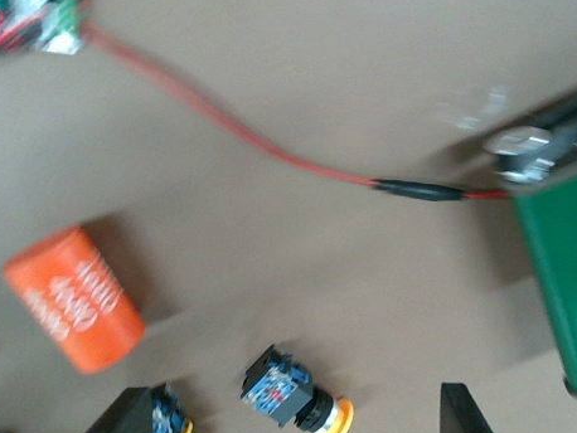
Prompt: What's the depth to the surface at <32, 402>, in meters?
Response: 0.373 m

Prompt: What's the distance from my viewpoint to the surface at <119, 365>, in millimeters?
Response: 363 mm

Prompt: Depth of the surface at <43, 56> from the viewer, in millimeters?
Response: 284 mm

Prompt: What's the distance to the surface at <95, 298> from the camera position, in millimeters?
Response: 301 mm

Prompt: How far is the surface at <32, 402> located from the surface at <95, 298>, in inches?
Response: 5.3 in

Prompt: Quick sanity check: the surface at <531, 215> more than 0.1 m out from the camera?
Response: yep

